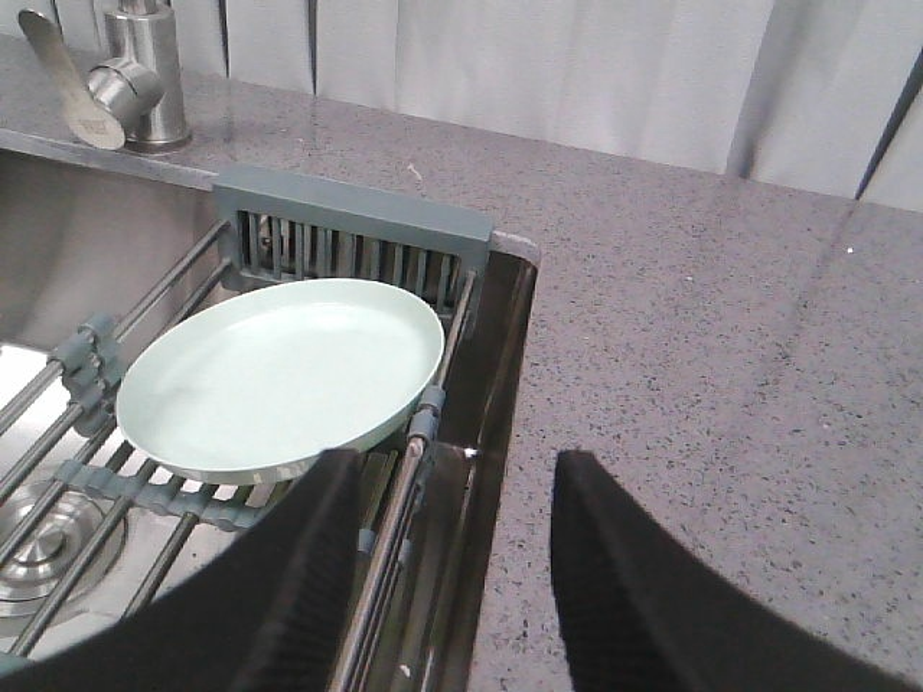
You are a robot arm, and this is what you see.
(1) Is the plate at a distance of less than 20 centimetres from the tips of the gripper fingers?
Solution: No.
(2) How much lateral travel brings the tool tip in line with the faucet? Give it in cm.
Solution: Around 21.0 centimetres to the left.
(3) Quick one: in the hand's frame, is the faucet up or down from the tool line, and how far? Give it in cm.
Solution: Should be 3.4 centimetres up.
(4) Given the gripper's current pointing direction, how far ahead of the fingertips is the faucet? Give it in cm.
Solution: Something like 38.5 centimetres.
